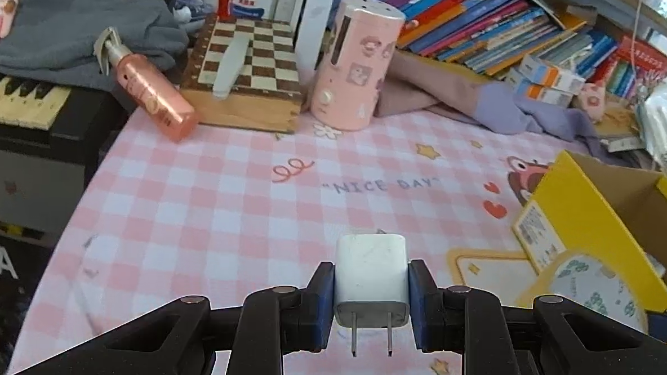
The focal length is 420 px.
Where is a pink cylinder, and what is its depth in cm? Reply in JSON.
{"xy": [368, 26], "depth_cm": 45.5}
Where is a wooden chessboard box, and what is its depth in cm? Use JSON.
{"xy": [265, 99], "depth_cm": 45.2}
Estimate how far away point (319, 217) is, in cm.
39.3
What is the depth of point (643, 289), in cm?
29.2
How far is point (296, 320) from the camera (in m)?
0.093
